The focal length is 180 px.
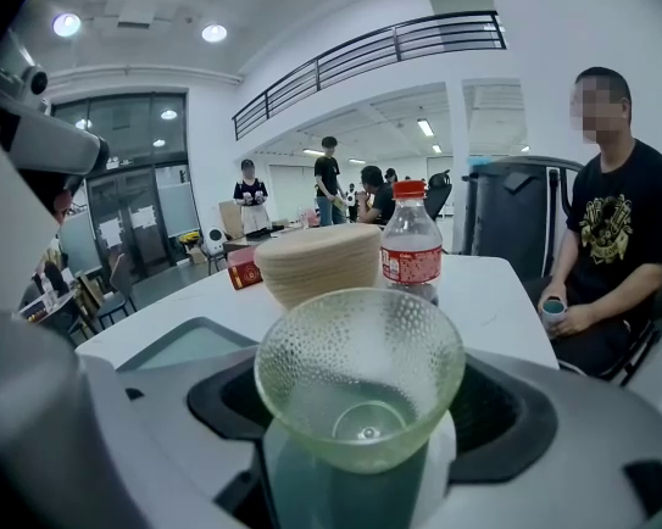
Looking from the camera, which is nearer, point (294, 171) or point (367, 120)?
point (367, 120)

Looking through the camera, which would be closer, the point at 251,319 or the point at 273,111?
the point at 251,319

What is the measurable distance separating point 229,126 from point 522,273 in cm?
674.2

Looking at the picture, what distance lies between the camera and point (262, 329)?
0.239 metres

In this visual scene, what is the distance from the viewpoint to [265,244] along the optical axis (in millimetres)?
291

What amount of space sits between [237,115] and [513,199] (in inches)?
250.51

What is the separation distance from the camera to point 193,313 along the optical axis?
0.308 metres

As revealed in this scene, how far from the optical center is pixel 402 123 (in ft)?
10.710

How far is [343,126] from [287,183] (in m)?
3.136

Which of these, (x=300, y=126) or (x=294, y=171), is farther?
(x=294, y=171)

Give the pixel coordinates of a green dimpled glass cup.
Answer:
(361, 374)

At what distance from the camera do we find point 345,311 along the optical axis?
0.103 m

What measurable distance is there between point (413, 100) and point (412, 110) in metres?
0.388

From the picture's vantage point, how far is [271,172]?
18.316 ft

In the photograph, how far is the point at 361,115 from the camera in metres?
2.924

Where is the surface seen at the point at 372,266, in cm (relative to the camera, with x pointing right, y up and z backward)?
(6.5, -0.3, -28.3)

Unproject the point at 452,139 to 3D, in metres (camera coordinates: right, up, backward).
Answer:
(1.513, 1.625, -1.735)

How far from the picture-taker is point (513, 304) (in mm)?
172
